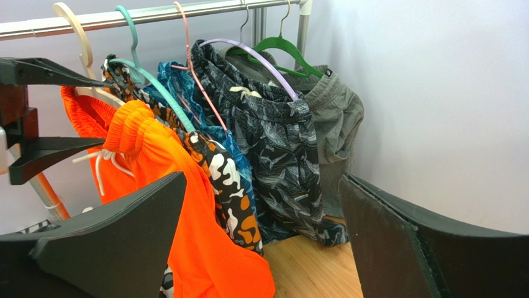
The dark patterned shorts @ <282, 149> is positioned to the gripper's right.
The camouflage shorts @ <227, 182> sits 14.4 inches from the camera.
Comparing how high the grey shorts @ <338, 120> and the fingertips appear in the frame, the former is higher.
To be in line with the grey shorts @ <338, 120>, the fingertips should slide 6.4 inches to the right.
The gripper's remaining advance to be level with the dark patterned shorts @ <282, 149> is 9.8 inches.
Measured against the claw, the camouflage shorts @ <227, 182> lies left.
